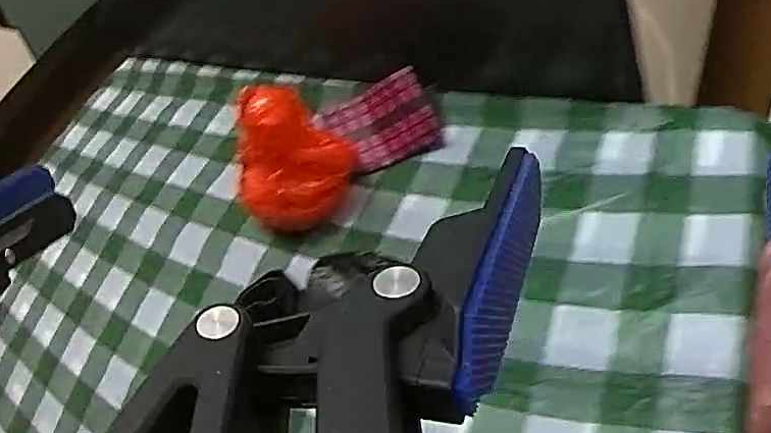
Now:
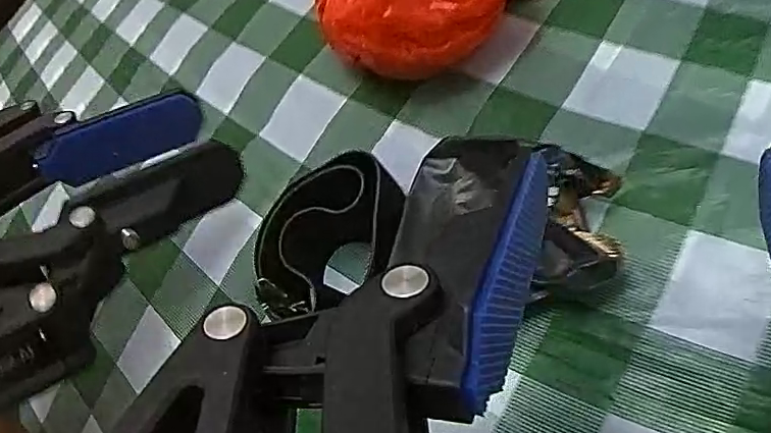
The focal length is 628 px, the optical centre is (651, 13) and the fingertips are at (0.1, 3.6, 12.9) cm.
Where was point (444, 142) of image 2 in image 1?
[321, 258]
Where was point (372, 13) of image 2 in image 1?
[271, 193]
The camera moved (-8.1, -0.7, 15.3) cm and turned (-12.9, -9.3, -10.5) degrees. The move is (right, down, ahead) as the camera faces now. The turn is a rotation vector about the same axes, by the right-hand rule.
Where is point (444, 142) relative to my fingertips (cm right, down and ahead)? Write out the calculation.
In image 1: (321, 258)
Lens distortion: too large to triangulate
Estimated depth ≈ 18.4 cm
Right of the camera ≈ -6.4 cm
Down from the camera ≈ 4.0 cm
Offset = (right, down, depth) − fingertips = (-6.4, 4.0, 18.4) − (0.1, 3.6, 12.9) = (-6.5, 0.4, 5.5) cm
Would closing now pinch that exact spot? no
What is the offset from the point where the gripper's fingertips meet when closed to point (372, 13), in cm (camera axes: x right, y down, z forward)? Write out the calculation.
In image 1: (271, 193)
Lens distortion: too large to triangulate
Estimated depth ≈ 19.3 cm
Right of the camera ≈ -9.2 cm
Down from the camera ≈ 0.0 cm
Offset = (right, down, depth) − fingertips = (-9.2, 0.0, 19.3) − (0.1, 3.6, 12.9) = (-9.3, -3.6, 6.4) cm
Would closing now pinch that exact spot? no
